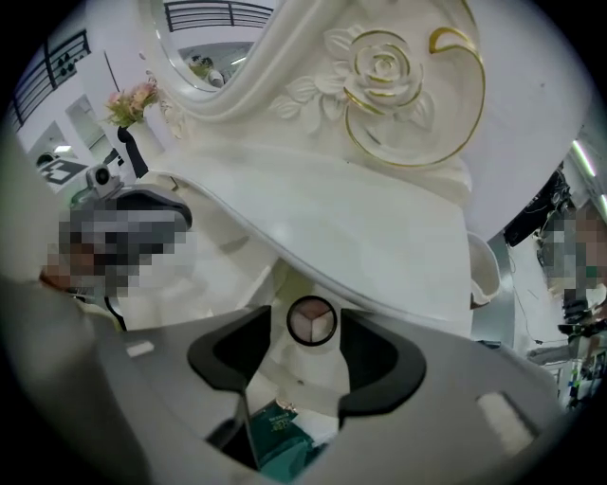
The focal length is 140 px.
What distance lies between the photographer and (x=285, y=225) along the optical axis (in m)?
0.111

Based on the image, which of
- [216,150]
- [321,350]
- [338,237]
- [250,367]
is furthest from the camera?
[216,150]

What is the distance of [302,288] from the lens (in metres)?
0.157

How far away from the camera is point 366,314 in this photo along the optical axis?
2.92 inches

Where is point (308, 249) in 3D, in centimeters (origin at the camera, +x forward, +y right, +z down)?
(9.9, 0.2, 0.7)

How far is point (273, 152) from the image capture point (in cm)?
18.4

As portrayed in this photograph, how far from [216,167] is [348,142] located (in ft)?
0.602

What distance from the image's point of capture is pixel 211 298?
16.6 centimetres

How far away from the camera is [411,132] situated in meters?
0.090

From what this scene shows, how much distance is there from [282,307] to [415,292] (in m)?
0.129

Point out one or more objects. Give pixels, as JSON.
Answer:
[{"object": "green box", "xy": [285, 435]}, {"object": "round compact", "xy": [312, 320]}]

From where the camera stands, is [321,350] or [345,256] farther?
[321,350]

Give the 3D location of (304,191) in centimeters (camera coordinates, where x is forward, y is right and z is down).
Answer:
(13.2, -0.1, -4.5)

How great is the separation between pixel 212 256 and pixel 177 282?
7.6 centimetres

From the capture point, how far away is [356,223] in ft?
0.359

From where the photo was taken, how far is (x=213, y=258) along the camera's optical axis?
0.659 ft

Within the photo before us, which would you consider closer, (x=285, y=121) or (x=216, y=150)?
(x=285, y=121)
